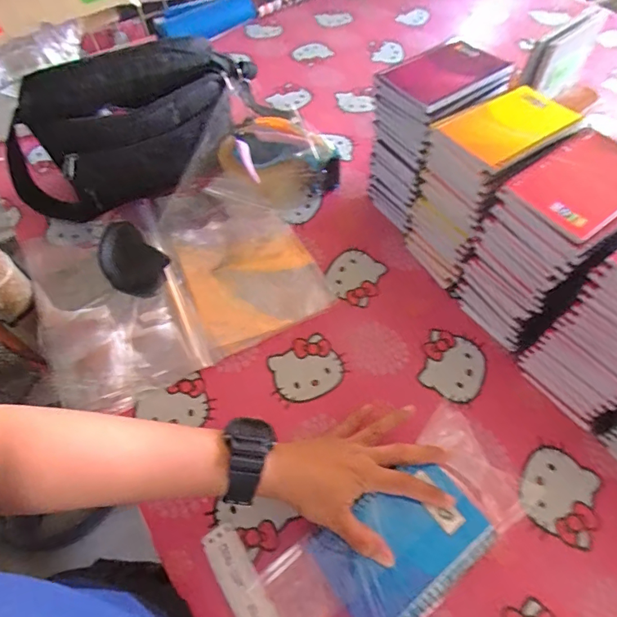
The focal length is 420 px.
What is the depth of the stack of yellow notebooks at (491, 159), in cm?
50.5
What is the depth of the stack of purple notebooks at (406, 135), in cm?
55.3
